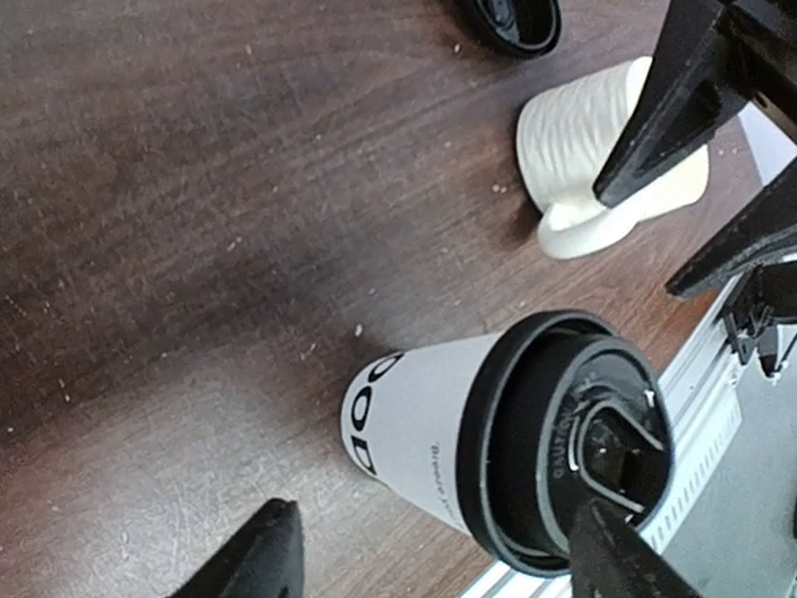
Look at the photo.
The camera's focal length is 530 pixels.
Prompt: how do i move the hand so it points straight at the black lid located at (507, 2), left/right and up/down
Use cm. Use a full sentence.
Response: To center the black lid located at (507, 2) on the tool axis, the gripper moves 4.6 cm to the right and 10.7 cm up.

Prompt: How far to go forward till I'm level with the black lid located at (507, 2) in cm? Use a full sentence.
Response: Measured along the approach axis, the fingertips are short of the black lid located at (507, 2) by 31.5 cm.

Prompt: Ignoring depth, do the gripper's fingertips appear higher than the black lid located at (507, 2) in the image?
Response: No.

